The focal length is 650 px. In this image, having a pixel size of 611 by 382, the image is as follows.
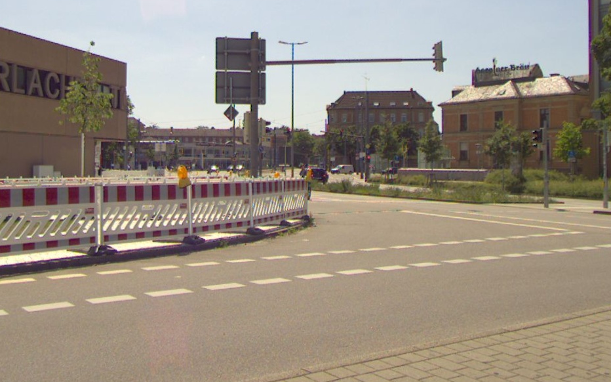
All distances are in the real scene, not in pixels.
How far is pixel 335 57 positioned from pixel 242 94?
3.97 m

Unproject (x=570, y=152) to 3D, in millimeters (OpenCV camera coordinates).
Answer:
(20814, -3114, 56395)

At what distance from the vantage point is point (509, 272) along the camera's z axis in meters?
8.74

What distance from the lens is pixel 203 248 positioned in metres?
10.8

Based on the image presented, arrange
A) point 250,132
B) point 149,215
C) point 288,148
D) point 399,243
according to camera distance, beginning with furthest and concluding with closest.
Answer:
point 288,148 → point 250,132 → point 149,215 → point 399,243

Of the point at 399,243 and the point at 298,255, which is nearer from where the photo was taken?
the point at 298,255

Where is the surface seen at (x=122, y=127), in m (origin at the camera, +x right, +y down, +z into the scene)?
(-11.37, -3.78, 38.96)

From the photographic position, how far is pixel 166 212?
17656 mm

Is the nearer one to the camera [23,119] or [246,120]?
[246,120]

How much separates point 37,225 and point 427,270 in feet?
30.9

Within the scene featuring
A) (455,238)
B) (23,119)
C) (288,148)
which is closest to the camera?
(455,238)

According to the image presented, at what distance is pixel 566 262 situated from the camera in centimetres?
987

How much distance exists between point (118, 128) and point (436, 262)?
32019 millimetres

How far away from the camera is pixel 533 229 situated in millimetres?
14863

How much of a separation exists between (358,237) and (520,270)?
13.4ft

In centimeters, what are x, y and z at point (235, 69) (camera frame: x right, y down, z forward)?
(-257, -429, 2363)

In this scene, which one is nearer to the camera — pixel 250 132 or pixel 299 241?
pixel 299 241

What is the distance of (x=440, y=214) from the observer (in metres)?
18.6

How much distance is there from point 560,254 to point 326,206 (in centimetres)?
1147

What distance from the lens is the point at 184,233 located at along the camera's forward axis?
11.5 meters

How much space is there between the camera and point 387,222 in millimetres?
16087

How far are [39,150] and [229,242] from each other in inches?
894

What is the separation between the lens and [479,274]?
8.73 meters
